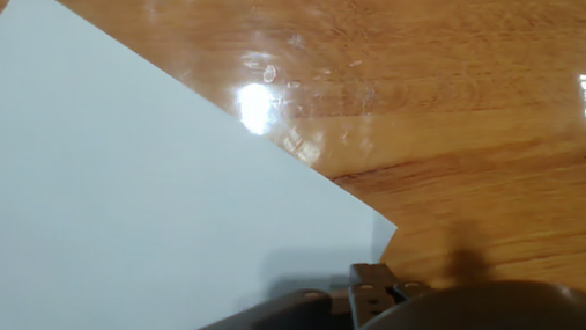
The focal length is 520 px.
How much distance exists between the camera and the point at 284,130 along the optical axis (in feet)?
1.137

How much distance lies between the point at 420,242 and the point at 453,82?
0.109m

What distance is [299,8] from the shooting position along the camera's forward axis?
35.1cm

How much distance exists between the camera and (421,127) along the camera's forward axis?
0.351m

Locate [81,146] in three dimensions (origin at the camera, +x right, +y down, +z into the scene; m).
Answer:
(-0.138, -0.012, 0.339)

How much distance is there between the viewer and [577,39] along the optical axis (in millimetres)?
361

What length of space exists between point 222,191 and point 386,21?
6.26 inches

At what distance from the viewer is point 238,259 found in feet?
1.116

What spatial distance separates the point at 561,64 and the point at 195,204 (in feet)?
0.863

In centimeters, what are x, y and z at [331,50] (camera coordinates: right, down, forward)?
(2.6, -7.7, 35.1)

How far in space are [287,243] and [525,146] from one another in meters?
0.172

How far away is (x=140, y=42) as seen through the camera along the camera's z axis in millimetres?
345

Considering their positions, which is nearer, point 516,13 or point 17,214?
point 17,214

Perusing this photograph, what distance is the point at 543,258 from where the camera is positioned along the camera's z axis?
35.0cm

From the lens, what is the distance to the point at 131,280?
1.104 feet

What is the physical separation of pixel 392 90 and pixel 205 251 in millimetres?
164

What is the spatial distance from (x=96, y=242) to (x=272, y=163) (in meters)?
0.124

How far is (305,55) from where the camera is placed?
350mm

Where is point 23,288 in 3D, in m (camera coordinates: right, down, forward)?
(-0.172, 0.079, 0.333)
